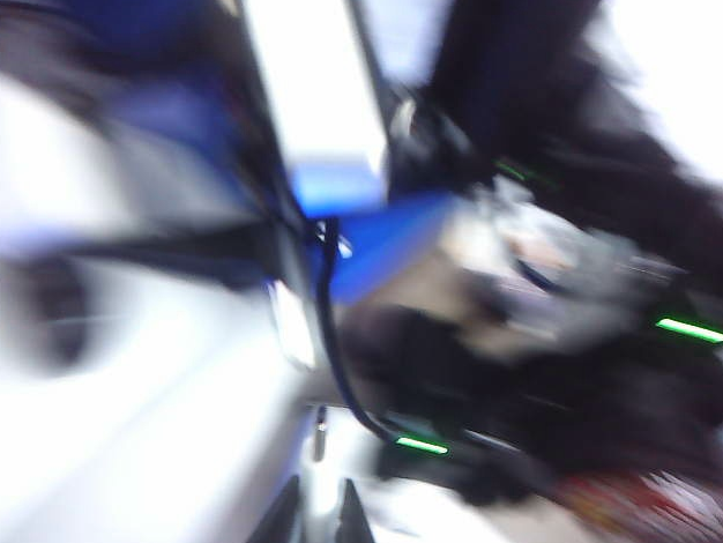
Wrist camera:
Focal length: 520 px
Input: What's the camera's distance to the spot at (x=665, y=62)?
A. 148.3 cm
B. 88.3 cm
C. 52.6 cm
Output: A.
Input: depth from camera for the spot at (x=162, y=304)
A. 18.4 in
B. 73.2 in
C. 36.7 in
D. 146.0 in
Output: A.
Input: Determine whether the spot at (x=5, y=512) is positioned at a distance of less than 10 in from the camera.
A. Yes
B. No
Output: B.
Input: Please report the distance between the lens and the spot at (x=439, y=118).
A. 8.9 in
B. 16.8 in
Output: A.
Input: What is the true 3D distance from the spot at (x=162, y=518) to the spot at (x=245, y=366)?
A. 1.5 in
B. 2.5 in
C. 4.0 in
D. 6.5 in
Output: D.
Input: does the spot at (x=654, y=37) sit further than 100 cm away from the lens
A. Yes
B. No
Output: A.
